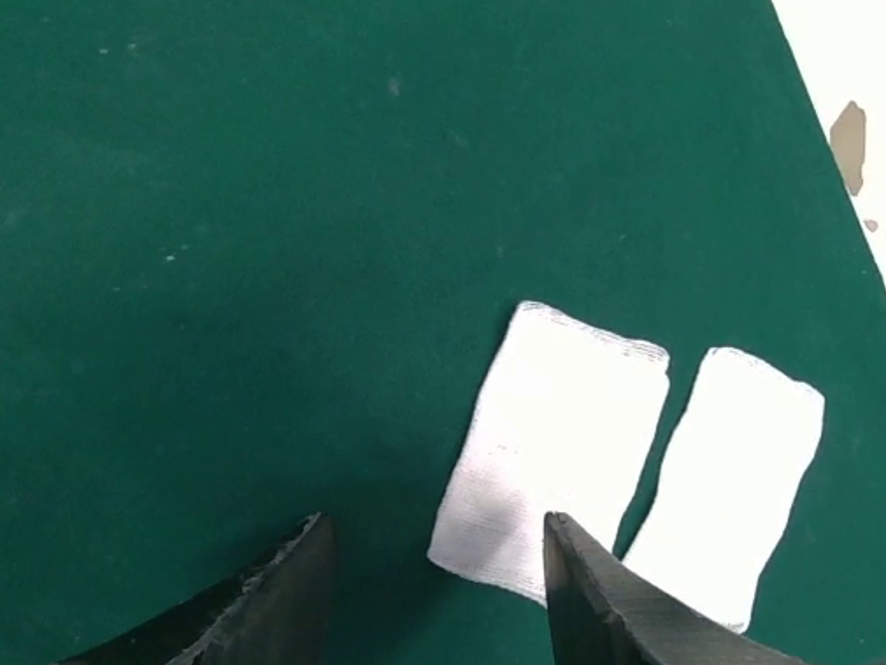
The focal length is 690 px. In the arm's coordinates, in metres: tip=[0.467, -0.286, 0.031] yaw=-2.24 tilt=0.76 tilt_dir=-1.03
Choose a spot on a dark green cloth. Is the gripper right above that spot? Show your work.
Dark green cloth: pixel (230, 228)
Spot straight below the gripper: (427, 508)
Offset right in the picture ~ -0.041 m
Offset up in the picture ~ 0.061 m
Picture right, in the arm's axes = (cos(yaw), sin(yaw)) = (cos(-2.24), sin(-2.24)) = (-0.620, -0.784)
Picture up, in the arm's axes = (-sin(yaw), cos(yaw)) = (0.784, -0.620)
Move = offset right * picture right + offset up * picture up = -0.041 * (-0.620, -0.784) + 0.061 * (0.784, -0.620) = (0.073, -0.006) m
New position = tip + move = (0.467, -0.286) + (0.073, -0.006) = (0.540, -0.292) m
Distance to move = sqrt(0.073**2 + (-0.006)**2) = 0.073 m
Lined up (within 0.02 m)? 0.073 >= 0.02, so no
